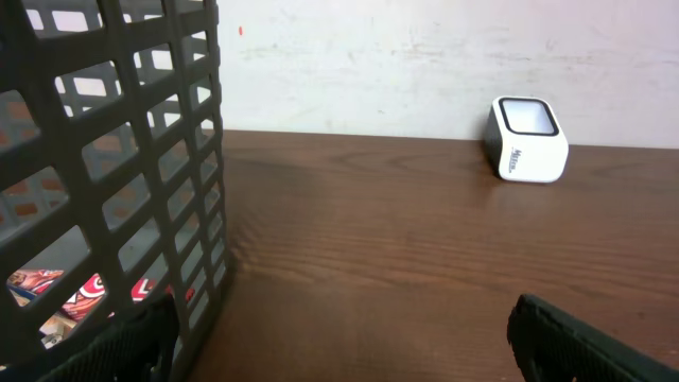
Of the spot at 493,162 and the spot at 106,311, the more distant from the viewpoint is the spot at 493,162.
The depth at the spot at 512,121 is 19.4 in.
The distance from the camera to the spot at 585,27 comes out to 20.1 in.
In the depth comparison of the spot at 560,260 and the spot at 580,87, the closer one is the spot at 560,260.
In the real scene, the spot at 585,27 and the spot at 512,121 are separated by 7.5 in, point to point.
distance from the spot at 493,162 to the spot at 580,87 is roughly 8.2 in
